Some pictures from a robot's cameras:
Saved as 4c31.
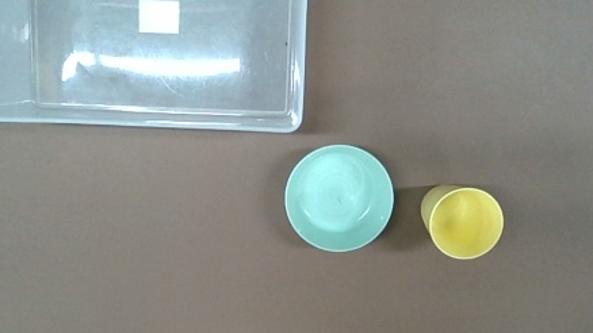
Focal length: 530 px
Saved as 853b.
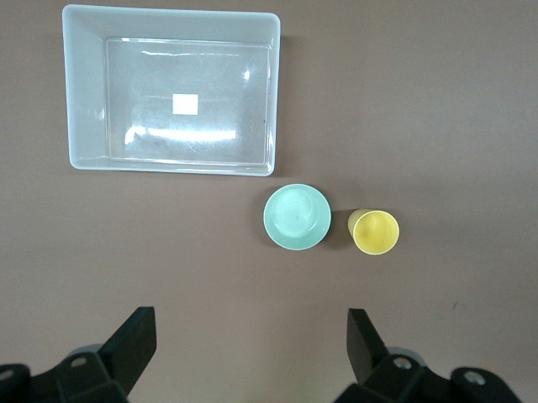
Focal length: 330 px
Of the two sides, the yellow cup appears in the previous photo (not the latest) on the right.
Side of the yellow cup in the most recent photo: right.
